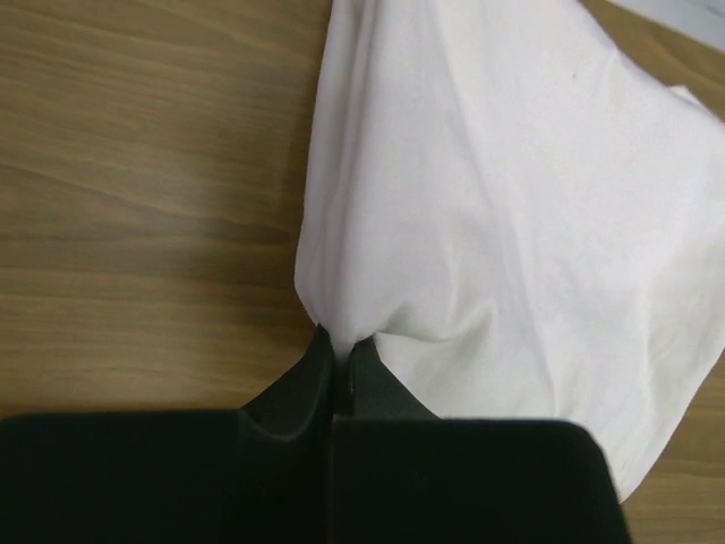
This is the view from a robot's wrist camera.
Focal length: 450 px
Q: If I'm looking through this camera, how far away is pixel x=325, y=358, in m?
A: Roughly 0.109 m.
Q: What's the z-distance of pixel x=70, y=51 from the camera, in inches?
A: Roughly 6.5 in.
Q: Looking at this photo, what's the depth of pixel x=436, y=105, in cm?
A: Roughly 18.4 cm.
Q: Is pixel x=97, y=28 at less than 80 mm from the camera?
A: No.
